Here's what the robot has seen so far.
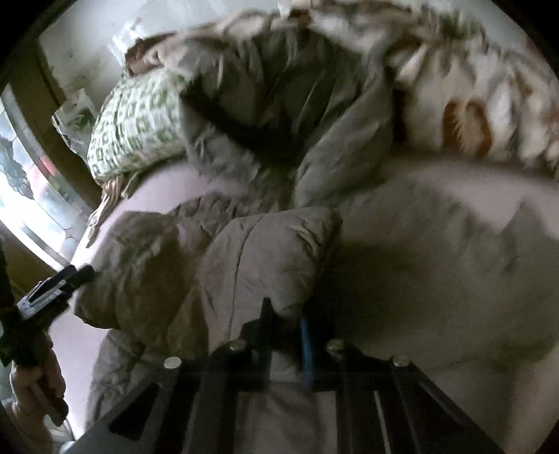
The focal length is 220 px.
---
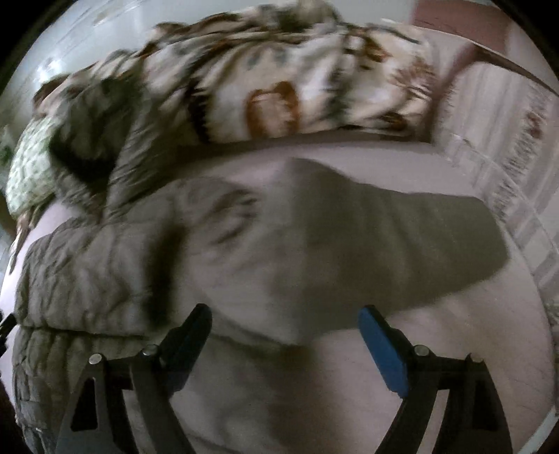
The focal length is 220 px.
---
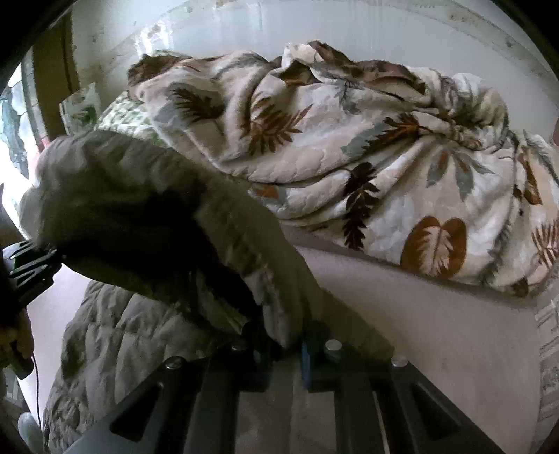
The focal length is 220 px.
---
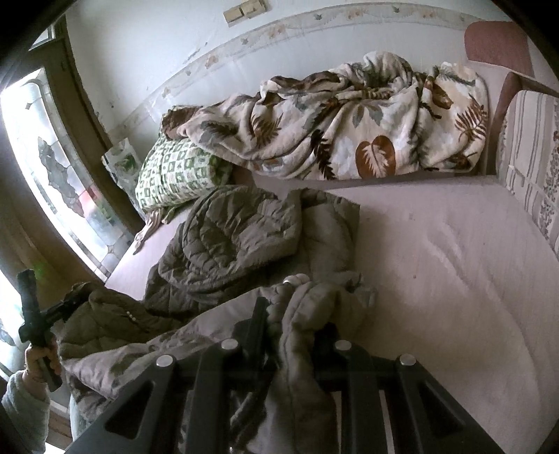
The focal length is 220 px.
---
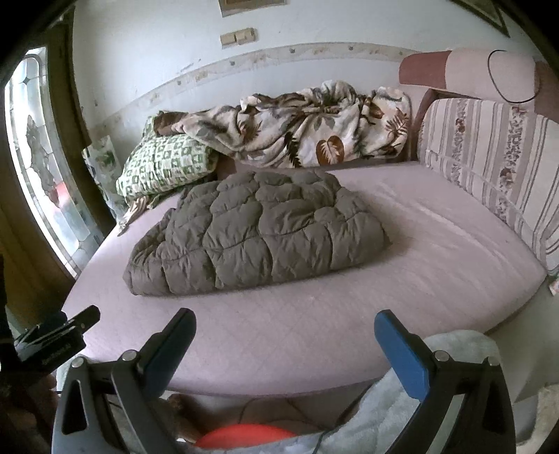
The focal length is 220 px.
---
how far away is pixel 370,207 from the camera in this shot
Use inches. 21.5 in
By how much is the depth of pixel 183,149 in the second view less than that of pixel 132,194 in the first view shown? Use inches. 2.8 in
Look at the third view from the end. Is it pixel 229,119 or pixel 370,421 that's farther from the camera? pixel 229,119
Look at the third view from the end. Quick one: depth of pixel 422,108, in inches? 9.7 in
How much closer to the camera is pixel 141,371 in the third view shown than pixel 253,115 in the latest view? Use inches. 23.5 in
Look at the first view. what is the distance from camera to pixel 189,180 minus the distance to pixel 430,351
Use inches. 10.5 in
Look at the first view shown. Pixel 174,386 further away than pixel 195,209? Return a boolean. false
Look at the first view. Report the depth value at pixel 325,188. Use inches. 9.5 in
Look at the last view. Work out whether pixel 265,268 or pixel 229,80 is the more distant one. pixel 229,80
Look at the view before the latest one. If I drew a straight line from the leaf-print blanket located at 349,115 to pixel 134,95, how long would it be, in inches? 44.1 in
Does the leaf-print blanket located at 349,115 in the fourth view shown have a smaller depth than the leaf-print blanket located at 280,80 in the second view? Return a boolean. false
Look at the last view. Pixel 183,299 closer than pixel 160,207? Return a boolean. true
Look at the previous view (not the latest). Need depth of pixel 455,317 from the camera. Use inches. 8.7 in
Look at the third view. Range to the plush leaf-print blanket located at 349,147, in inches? 10.2 in
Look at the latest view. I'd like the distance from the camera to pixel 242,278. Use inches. 14.0 in
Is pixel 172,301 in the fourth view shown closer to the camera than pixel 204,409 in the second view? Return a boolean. false
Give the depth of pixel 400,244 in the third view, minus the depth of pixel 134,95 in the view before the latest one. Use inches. -18.0 in
